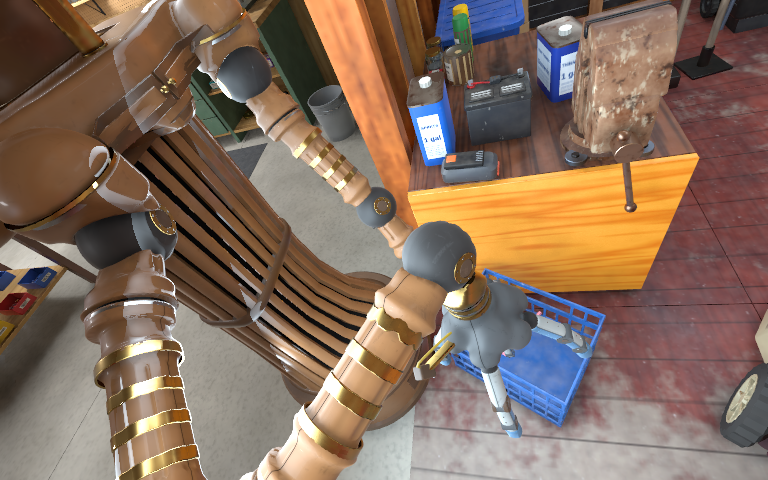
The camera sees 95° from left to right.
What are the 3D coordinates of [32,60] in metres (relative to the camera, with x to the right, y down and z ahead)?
(-0.564, -0.288, 0.570)

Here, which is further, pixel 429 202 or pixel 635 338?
pixel 635 338

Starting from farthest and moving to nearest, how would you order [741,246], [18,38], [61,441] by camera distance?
[61,441]
[741,246]
[18,38]

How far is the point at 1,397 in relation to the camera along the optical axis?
2.227 meters

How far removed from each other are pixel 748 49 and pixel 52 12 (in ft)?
10.175

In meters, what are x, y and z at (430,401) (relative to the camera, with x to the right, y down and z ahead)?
(0.186, 0.646, 1.421)

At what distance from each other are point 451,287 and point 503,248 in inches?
39.84

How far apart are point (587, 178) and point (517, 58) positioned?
72.8 cm

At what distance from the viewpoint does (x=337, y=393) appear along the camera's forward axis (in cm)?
34.1

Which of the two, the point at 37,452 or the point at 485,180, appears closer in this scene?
the point at 485,180

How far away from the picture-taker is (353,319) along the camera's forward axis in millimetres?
1290

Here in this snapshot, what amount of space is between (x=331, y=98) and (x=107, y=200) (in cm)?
258.0

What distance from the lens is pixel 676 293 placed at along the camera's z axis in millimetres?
1381

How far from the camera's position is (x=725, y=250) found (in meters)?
1.421

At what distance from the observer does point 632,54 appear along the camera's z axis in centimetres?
75.1

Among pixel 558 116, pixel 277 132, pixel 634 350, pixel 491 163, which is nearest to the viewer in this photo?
pixel 277 132

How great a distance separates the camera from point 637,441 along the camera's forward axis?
1.149 m

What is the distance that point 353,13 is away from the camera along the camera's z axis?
941mm

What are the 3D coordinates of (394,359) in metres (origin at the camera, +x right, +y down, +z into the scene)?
(0.010, 0.118, 0.350)

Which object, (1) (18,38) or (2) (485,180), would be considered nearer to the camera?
(1) (18,38)

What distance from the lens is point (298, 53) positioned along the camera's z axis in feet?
9.772

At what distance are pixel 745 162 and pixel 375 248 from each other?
1792 mm

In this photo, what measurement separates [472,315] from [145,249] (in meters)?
0.468
